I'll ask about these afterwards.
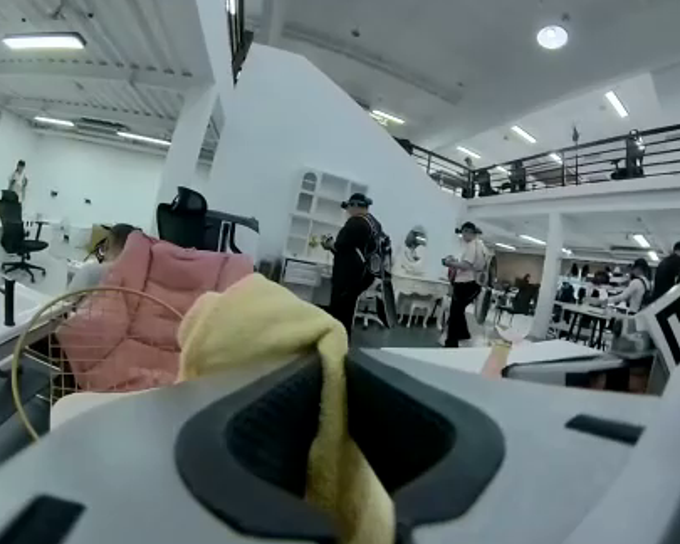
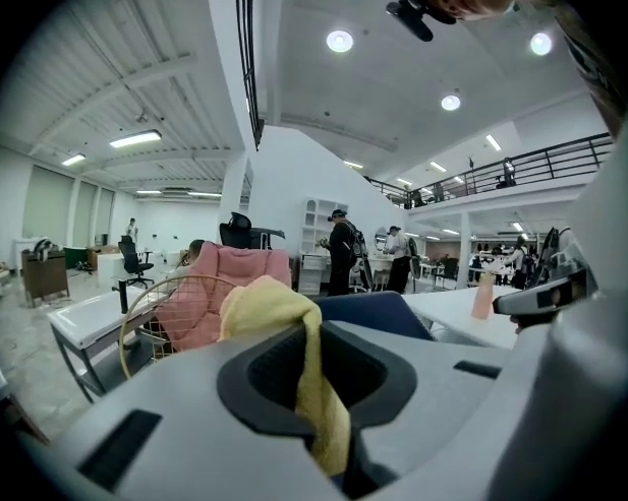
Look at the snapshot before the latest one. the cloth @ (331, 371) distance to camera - 0.11 meters
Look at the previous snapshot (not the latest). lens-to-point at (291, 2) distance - 3.51 meters
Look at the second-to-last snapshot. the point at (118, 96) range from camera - 2.42 meters
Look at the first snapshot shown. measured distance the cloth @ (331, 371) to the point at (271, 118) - 3.54 meters
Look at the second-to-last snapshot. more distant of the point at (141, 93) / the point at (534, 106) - the point at (534, 106)
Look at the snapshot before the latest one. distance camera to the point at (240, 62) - 2.67 meters
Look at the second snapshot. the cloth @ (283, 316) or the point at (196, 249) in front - the cloth @ (283, 316)
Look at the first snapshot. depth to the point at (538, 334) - 4.20 meters
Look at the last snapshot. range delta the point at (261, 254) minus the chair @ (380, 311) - 0.80 meters
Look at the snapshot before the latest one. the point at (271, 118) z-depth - 2.85 meters
